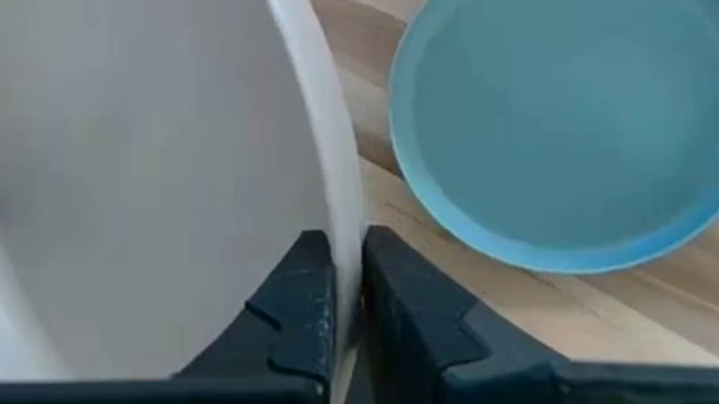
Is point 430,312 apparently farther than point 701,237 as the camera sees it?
No

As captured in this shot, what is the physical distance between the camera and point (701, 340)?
0.328 meters

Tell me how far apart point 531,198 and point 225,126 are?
251 millimetres

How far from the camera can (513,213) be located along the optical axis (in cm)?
35.5

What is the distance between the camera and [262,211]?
0.133m

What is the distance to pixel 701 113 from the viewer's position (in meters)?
0.324

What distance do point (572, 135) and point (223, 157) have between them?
25.5 centimetres

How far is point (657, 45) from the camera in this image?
33.0cm

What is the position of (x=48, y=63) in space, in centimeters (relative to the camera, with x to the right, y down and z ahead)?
(-9.7, -4.3, 17.3)

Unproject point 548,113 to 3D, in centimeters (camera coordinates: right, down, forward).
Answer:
(10.5, -5.1, 34.9)

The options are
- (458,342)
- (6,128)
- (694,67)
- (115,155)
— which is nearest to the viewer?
(458,342)

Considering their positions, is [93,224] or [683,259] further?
[683,259]

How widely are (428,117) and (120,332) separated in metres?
0.240

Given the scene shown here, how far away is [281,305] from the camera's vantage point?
0.075 meters

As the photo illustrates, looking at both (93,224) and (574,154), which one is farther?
(574,154)

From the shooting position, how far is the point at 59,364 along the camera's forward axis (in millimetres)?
196

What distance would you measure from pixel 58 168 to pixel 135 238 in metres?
0.043

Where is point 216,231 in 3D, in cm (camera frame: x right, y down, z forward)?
(-3.6, 0.7, 14.8)

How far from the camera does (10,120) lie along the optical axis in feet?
0.628

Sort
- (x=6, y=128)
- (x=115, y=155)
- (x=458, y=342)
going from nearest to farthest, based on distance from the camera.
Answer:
(x=458, y=342), (x=115, y=155), (x=6, y=128)

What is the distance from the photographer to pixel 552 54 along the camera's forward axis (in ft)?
1.139

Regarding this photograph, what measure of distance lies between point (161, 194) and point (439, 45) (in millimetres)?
247
